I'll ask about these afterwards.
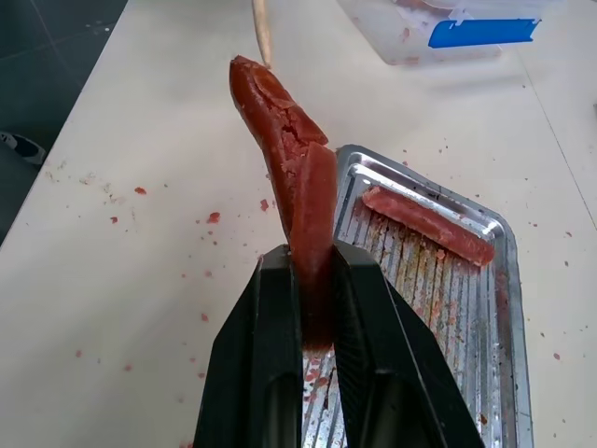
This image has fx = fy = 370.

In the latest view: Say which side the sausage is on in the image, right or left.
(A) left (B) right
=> B
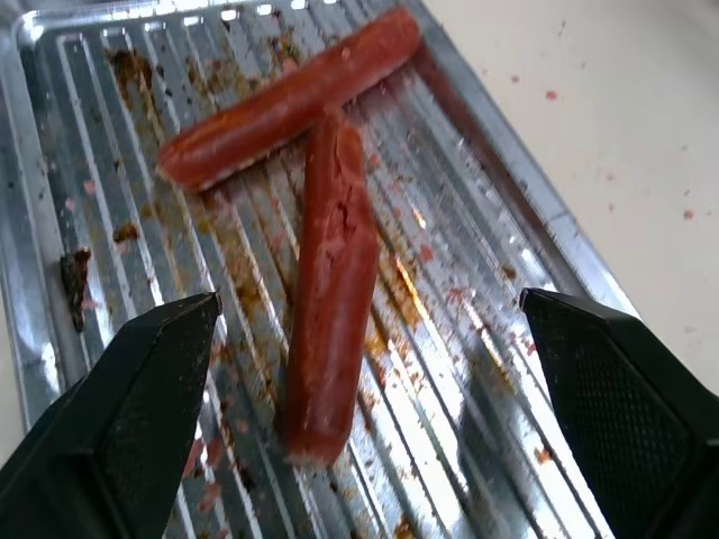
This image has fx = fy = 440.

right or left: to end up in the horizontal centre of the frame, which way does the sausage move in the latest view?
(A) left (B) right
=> B
